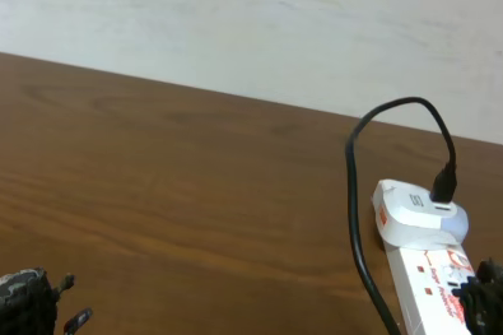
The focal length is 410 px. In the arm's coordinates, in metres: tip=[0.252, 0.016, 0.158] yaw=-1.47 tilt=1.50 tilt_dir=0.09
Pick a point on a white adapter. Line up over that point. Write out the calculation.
White adapter: at (423, 226)
Where the gripper would land: below the image
Offset right in the image ≈ 0.158 m
Offset up in the image ≈ 0.210 m
Image right, in the arm's axes = (cos(yaw), sin(yaw)) = (cos(-1.47), sin(-1.47)) = (0.101, -0.995)
Image up, in the arm's axes = (-sin(yaw), cos(yaw)) = (0.995, 0.101)
Move = offset right × image right + offset up × image up = 0.158 × (0.101, -0.995) + 0.210 × (0.995, 0.101) = (0.225, -0.136) m
Target = tip + move = (0.252, 0.016) + (0.225, -0.136) = (0.477, -0.120) m
Distance to move = √(0.225² + (-0.136)²) = 0.263 m
Lined up already (within 0.02 m)? 0.263 ≥ 0.02, so no
